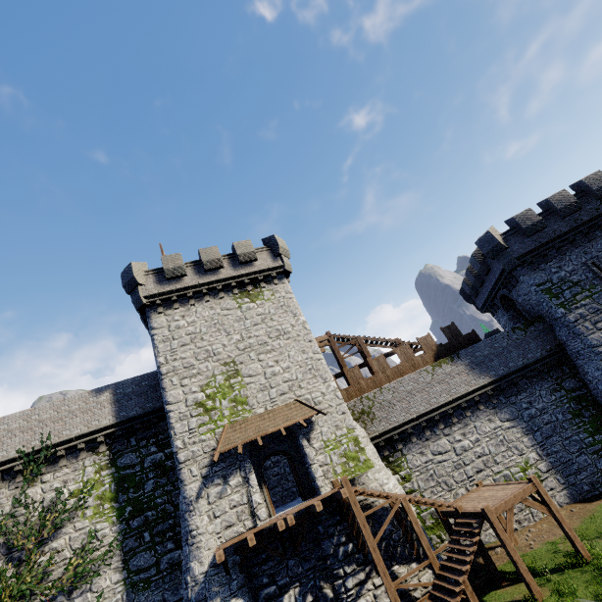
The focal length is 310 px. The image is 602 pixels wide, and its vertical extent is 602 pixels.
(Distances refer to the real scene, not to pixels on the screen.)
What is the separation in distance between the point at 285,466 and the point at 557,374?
66.0 ft

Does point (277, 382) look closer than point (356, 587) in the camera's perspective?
No

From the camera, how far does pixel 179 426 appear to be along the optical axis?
16.8 metres

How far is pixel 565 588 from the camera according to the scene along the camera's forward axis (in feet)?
39.4

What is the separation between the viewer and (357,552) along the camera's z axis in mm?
14931

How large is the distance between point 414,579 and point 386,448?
668cm

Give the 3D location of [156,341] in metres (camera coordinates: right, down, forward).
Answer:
(-8.94, 2.56, 19.19)

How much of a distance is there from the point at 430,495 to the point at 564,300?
15.4 metres

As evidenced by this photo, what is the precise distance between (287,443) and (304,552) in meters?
4.97

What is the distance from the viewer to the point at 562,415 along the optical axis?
66.2ft

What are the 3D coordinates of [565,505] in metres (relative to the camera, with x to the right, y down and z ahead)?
(15.09, 11.75, 18.02)

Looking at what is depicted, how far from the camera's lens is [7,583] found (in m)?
14.3

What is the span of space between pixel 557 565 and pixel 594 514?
5.14 metres

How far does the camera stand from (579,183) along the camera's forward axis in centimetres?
2272

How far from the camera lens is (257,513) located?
15.1m

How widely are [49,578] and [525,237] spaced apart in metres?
34.4

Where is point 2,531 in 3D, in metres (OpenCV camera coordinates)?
(-14.84, 11.49, 15.30)

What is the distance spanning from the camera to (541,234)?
22516 mm

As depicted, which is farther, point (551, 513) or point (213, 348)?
point (213, 348)

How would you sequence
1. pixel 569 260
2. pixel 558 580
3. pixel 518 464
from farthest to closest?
pixel 569 260
pixel 518 464
pixel 558 580

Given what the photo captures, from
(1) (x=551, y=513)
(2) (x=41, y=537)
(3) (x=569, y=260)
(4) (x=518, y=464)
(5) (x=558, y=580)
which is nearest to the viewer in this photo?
(5) (x=558, y=580)

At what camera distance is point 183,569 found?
46.3ft
